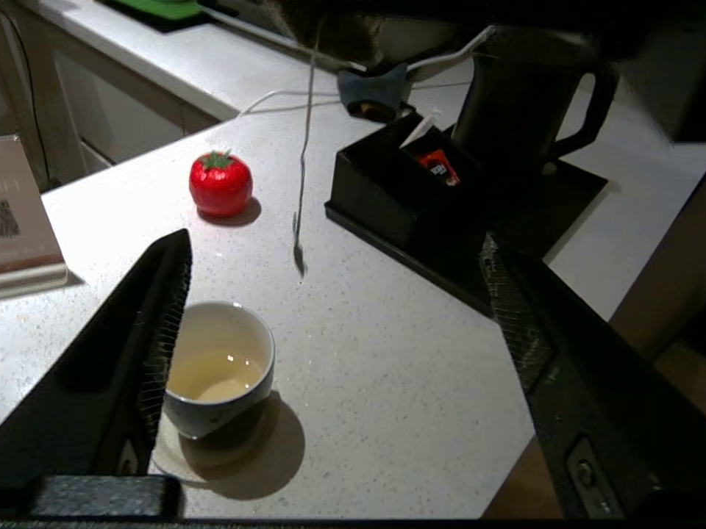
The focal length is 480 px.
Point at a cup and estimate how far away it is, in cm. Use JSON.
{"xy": [224, 350], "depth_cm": 38.6}
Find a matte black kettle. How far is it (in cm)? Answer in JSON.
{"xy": [531, 67], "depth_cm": 52.9}
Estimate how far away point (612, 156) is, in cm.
74.4
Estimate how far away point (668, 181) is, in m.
0.700
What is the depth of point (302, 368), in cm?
44.7
